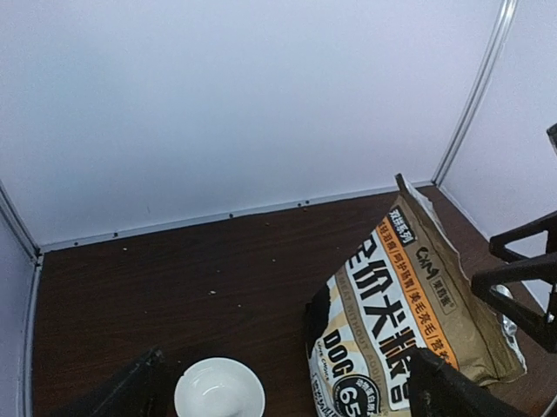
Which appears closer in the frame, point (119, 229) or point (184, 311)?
point (184, 311)

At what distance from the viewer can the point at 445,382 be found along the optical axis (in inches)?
2.65

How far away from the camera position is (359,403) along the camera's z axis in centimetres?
26.2

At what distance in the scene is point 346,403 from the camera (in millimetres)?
274

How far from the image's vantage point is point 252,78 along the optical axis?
48.4 cm

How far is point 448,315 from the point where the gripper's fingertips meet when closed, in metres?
0.212

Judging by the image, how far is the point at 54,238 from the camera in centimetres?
52.1

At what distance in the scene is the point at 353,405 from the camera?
0.266 m

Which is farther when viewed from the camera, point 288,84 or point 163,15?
point 288,84

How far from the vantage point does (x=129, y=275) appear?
49.9cm

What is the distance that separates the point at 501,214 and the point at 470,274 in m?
0.259

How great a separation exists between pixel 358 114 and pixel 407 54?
0.188 m

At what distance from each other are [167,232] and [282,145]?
0.309 metres

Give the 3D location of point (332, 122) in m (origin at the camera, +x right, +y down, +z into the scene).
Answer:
(0.101, -0.209, 0.613)

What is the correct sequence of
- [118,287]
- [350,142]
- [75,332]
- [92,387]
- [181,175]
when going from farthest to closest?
[350,142] > [181,175] > [118,287] > [75,332] > [92,387]

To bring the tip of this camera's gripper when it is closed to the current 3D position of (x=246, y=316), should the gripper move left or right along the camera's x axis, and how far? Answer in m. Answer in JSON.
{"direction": "left", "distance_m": 0.068}

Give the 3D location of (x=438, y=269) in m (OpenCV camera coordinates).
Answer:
(0.153, 0.053, 0.264)

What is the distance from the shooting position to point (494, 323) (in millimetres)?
201

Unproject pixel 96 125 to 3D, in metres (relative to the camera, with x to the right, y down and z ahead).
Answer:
(-0.332, -0.161, 0.422)

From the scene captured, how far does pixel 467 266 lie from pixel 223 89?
2.229 ft

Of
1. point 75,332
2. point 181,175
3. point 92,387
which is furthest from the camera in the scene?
point 181,175

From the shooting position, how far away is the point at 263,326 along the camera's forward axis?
0.471 meters

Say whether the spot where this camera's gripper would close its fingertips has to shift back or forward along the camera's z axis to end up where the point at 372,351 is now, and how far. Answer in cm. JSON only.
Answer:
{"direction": "forward", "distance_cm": 18.2}

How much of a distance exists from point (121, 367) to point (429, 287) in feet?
1.477

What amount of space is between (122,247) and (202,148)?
0.266 metres

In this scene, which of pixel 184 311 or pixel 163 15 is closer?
pixel 163 15

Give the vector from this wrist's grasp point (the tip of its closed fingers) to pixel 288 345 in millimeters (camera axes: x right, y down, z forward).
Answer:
(3, 157, 357)
